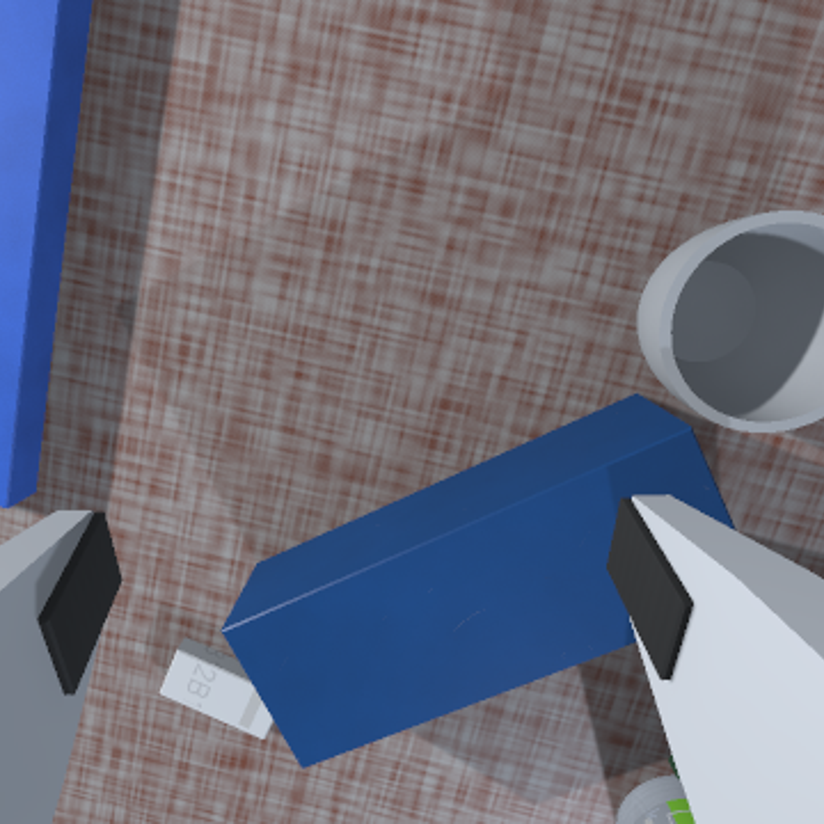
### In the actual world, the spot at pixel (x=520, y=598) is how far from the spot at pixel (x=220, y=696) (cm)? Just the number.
17

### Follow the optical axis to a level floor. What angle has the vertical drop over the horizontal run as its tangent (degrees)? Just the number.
77

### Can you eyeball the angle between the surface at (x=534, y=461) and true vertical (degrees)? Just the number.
0

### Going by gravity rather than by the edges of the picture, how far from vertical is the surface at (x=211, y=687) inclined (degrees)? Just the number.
90

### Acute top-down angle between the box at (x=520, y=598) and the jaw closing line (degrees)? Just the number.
26

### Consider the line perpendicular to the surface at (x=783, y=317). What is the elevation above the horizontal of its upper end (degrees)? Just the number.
20

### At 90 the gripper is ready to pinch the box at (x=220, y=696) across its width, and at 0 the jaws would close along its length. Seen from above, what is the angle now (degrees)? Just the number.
25

